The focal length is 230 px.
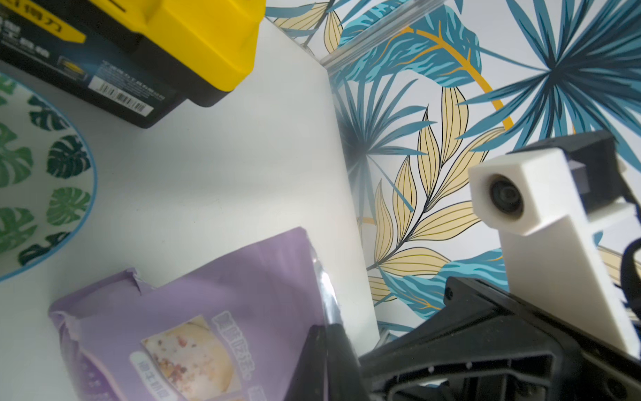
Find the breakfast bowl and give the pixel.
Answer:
[45, 166]

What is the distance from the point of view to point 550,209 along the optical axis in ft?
0.304

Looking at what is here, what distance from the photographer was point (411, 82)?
594 mm

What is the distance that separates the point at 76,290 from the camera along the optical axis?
18.9cm

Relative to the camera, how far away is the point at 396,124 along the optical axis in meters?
0.618

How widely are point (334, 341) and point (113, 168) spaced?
25.8 cm

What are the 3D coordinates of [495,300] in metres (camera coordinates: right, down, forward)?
(0.093, 0.050, 0.123)

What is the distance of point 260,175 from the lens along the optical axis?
380 mm

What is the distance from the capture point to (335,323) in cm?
9.0

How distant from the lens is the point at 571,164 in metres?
0.090

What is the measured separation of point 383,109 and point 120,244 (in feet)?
2.011

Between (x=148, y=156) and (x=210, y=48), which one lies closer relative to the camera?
(x=210, y=48)

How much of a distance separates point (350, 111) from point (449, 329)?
2.151 ft

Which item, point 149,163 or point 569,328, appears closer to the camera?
point 569,328

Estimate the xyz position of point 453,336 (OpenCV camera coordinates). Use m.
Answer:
(0.061, 0.058, 0.106)

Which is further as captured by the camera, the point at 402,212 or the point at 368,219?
the point at 368,219

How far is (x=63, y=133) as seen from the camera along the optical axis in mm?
166

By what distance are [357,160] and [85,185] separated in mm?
593
